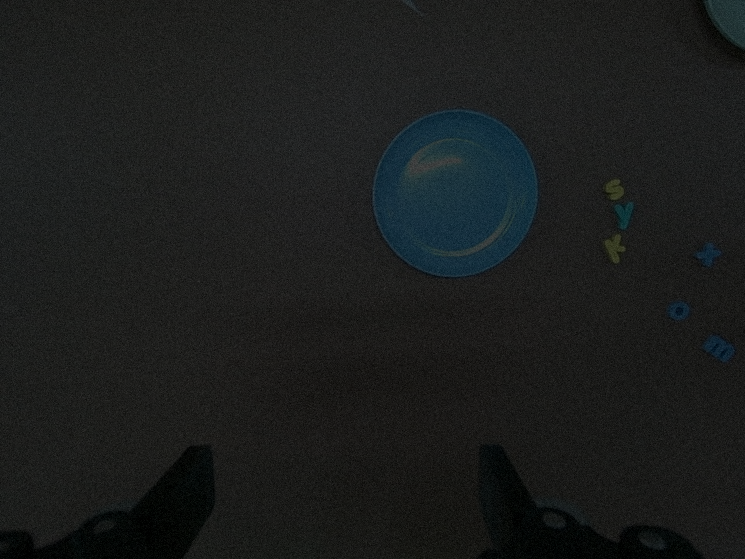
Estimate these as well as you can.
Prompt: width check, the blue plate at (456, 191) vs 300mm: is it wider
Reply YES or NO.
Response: NO

